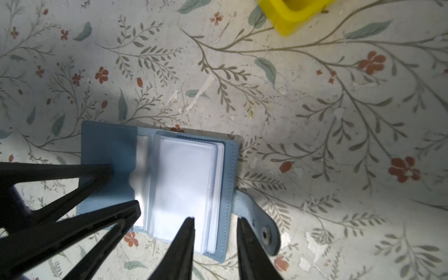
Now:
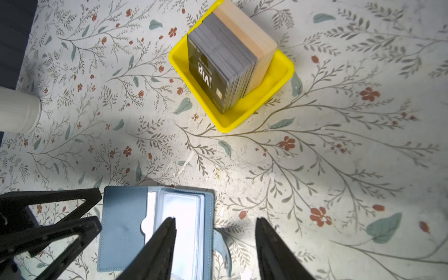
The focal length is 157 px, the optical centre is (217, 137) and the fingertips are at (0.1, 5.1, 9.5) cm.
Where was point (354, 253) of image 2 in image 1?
[443, 216]
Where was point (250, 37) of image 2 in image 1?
out of view
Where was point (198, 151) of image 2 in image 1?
[221, 75]
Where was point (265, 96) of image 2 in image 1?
out of view
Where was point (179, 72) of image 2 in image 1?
out of view
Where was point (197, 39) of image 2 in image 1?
out of view
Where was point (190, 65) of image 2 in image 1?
out of view
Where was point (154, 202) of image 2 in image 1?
[146, 152]
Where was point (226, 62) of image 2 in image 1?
out of view
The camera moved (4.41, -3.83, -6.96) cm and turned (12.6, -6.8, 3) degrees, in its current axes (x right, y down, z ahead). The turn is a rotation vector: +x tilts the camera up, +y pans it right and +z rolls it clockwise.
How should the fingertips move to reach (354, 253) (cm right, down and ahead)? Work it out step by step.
Same point in image 1: (443, 216)
Lens distortion: small
Corrected for the turn = (443, 216) rotated by (-12.6, 6.8, -3) degrees = (571, 275)
Disparity in x = 571 - 354 = 217 px
Pixels from centre = 571 - 217 = 354 px
Depth = (focal length × move right - pixels from centre × move ahead) / disparity = (157 × 4.41 - 354 × (-6.96)) / 217 = (692.37 - (-2463.84)) / 217 = 3156.21 / 217 = 14.5 cm
Right of the camera ≈ 12.7 cm
Down from the camera ≈ 10.0 cm
From the fingertips = (right, down, depth) - fingertips = (12.7, 10.0, 14.5) - (0.1, 5.1, 9.5) = (12.6, 4.9, 5.0) cm
Is that point where the fingertips would close? no
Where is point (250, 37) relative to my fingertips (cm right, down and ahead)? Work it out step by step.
Same point in image 1: out of view, so can't triangulate
Depth ≈ 15.8 cm
Right of the camera ≈ 3.4 cm
Down from the camera ≈ -9.4 cm
From the fingertips = (right, down, depth) - fingertips = (3.4, -9.4, 15.8) - (0.1, 5.1, 9.5) = (3.3, -14.5, 6.3) cm
Is that point where the fingertips would close? no
